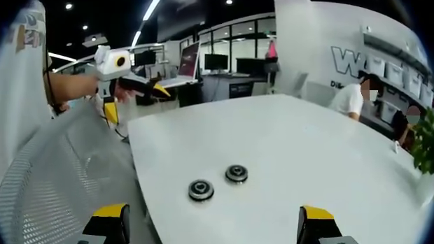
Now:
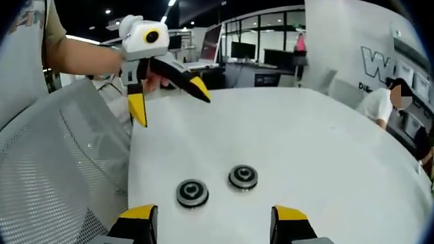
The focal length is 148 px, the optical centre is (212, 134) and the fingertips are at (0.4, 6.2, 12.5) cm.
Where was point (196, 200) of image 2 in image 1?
[205, 194]
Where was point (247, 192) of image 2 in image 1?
[242, 184]
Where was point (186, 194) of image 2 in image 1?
[197, 190]
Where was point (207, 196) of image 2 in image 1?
[213, 191]
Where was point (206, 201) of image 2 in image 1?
[213, 194]
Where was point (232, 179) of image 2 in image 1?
[229, 175]
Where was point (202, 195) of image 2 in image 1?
[209, 190]
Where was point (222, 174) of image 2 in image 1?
[220, 172]
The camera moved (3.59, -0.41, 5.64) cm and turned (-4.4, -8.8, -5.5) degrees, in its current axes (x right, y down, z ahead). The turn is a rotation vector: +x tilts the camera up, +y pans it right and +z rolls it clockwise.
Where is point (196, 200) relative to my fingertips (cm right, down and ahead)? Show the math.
In image 1: (205, 194)
Lens distortion: small
With the camera's turn undone = (205, 194) rotated by (4.4, 8.8, 5.5) degrees = (223, 181)
Shift in x = 223 - 196 = 27 px
Pixels from centre = 223 - 212 = 11 px
Depth = (focal length · move right - pixels from centre · move ahead) / shift = (148 · 3.59 - 11 · 5.64) / 27 = (531.32 - 62.04) / 27 = 469.28 / 27 = 17.4 cm
Right of the camera ≈ -2.0 cm
Down from the camera ≈ 8.4 cm
Offset = (right, down, depth) - fingertips = (-2.0, 8.4, 17.4) - (0.4, 6.2, 12.5) = (-2.4, 2.2, 4.9) cm
Between the fingers? no
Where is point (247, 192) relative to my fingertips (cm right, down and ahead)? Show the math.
In image 1: (242, 184)
Lens distortion: small
With the camera's turn undone = (242, 184) rotated by (4.4, 8.8, 5.5) degrees = (261, 177)
Shift in y = 177 - 192 = -15 px
Pixels from centre = 177 - 134 = 43 px
Depth = (focal length · move down - pixels from centre · move ahead) / shift = (148 · (-0.41) - 43 · 5.64) / (-15) = (-60.68 - 242.52) / (-15) = -303.2 / (-15) = 20.2 cm
Right of the camera ≈ 5.2 cm
Down from the camera ≈ 8.7 cm
Offset = (right, down, depth) - fingertips = (5.2, 8.7, 20.2) - (0.4, 6.2, 12.5) = (4.8, 2.5, 7.7) cm
Between the fingers? no
